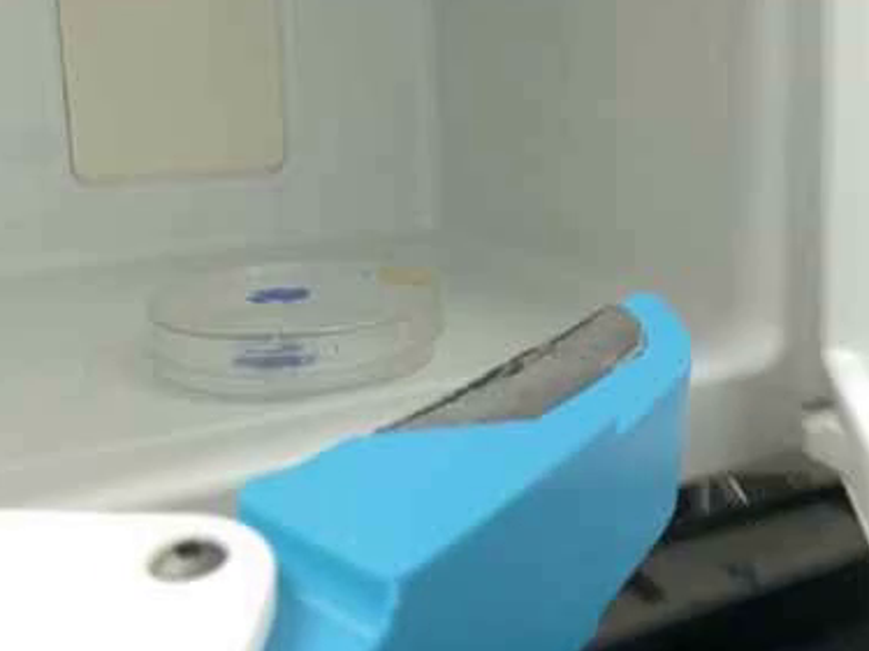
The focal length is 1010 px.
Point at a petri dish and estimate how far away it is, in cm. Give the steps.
Pixel: (293, 334)
Endpoints: (154, 328), (441, 328)
Size in the image = 441 - 154 = 287 px
Real size ≈ 10.0 cm
Depth = focal length × real size / size in the image = 1010 × 10.0 / 287 = 35.2 cm
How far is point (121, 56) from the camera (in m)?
0.485
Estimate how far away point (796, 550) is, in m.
0.303
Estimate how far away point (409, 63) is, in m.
0.543
